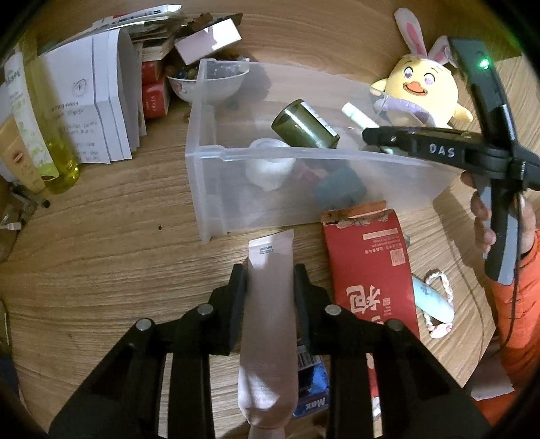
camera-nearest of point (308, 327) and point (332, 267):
Point (308, 327)
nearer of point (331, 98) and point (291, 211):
Point (291, 211)
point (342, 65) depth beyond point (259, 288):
6.8 inches
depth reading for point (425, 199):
7.3 inches
